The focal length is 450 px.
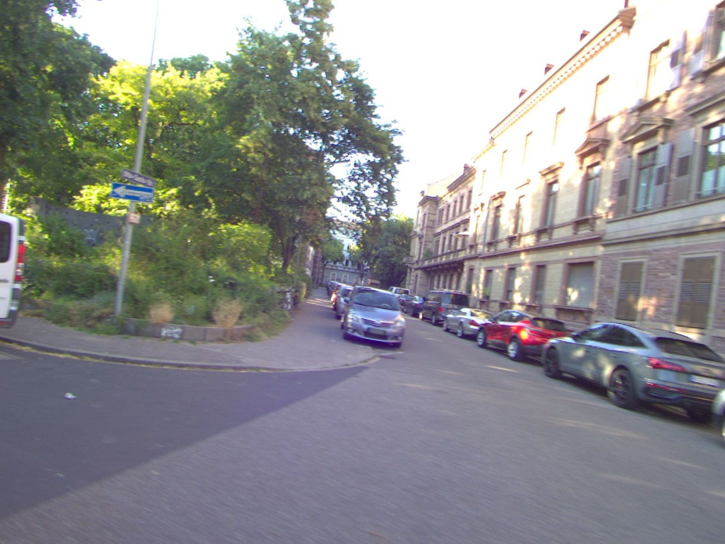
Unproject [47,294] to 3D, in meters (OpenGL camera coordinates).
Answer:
(-7.02, -0.49, -9.82)

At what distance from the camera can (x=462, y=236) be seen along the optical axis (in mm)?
39042

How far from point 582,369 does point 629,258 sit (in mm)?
8216

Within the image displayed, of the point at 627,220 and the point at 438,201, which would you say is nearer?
the point at 627,220

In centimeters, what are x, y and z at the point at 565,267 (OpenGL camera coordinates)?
(925, 20, -2064)

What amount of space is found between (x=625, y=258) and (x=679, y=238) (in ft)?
7.90

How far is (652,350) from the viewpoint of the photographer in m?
8.60

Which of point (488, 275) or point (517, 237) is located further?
point (488, 275)

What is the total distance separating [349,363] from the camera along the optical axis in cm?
942

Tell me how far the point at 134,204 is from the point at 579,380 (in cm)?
1161

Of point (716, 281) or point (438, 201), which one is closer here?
point (716, 281)

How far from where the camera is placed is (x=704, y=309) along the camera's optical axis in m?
13.1

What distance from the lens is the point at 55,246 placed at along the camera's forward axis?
1272 cm

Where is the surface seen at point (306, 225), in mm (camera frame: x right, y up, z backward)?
(-2139, 1687, -17070)

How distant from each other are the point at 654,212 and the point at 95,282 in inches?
679

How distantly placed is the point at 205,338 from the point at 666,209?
15.0m

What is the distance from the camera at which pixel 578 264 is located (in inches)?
787

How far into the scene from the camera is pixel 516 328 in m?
14.4

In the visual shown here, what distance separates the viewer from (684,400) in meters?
8.07

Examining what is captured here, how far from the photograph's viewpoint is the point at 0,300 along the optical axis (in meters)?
6.39

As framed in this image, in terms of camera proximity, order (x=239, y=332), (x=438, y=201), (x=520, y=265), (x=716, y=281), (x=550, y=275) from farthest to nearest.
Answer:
(x=438, y=201)
(x=520, y=265)
(x=550, y=275)
(x=716, y=281)
(x=239, y=332)

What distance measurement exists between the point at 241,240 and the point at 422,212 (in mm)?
41230

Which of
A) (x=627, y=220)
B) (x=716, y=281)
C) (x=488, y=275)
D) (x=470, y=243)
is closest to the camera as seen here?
(x=716, y=281)
